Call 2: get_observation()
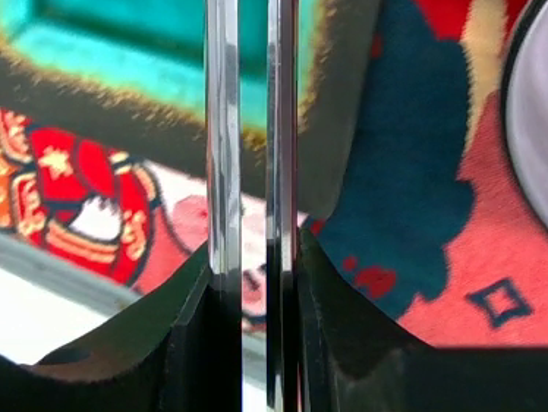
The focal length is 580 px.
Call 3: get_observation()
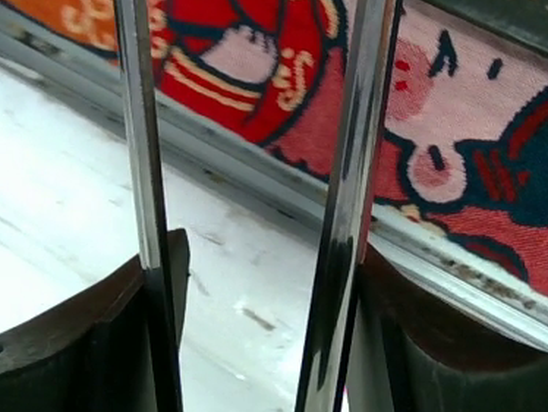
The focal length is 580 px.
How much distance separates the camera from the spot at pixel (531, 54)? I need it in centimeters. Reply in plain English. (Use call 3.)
From the lens, the spot at pixel (531, 54) is about 19.1cm away.
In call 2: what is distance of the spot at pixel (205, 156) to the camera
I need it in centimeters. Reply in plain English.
By my estimate, the spot at pixel (205, 156) is 23.7cm from the camera.
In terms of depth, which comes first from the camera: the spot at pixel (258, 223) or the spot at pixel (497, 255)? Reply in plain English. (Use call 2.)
Out of the spot at pixel (258, 223) and the spot at pixel (497, 255), closest to the camera is the spot at pixel (497, 255).
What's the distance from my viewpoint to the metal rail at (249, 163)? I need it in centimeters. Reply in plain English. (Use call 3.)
From the lens, the metal rail at (249, 163) is about 25.1cm away.
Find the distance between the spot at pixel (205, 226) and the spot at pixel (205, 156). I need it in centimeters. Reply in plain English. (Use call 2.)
Taking depth into account, the spot at pixel (205, 226) and the spot at pixel (205, 156) are 4.3cm apart.
